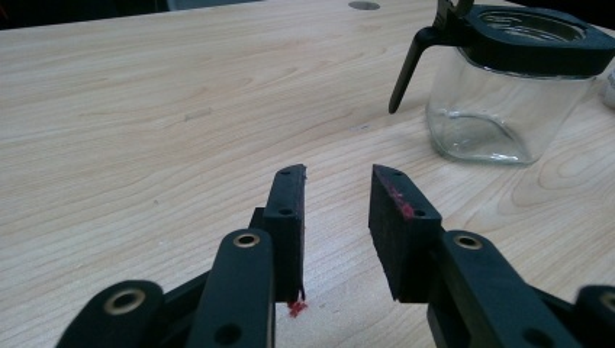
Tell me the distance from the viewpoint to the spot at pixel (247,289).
5.8 cm
